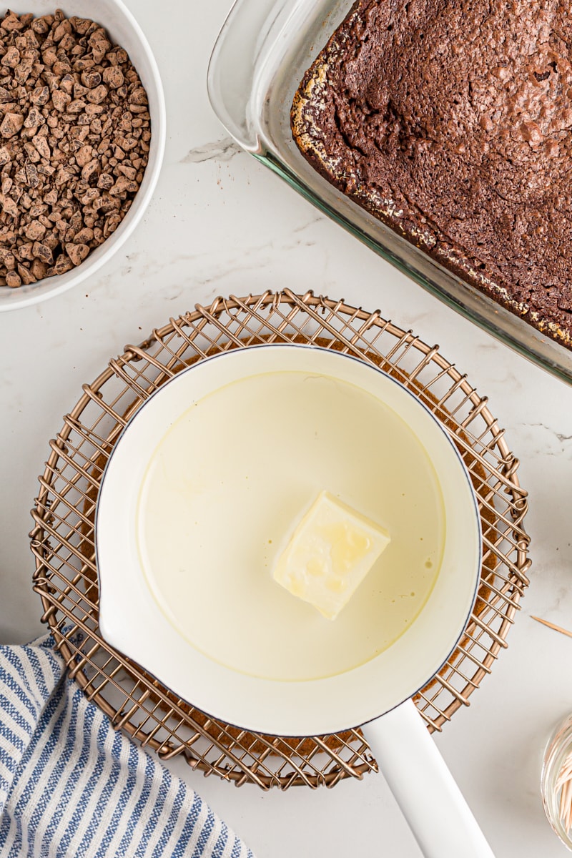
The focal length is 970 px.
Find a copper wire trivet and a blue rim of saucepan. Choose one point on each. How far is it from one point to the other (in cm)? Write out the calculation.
Copper wire trivet: at (78, 548), depth ≈ 45.0 cm
Blue rim of saucepan: at (430, 415), depth ≈ 38.8 cm
Offset in the image plane ≈ 16.6 cm
Depth offset = 45.0 − 38.8 = 6.2 cm
Total distance = √(offset in the image plane² + depth offset²) = √(16.6² + 6.2²) = 17.7 cm
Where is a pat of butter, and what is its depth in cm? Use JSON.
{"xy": [329, 554], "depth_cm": 40.6}
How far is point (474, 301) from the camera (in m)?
0.432
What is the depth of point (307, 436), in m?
0.423
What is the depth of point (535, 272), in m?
0.428
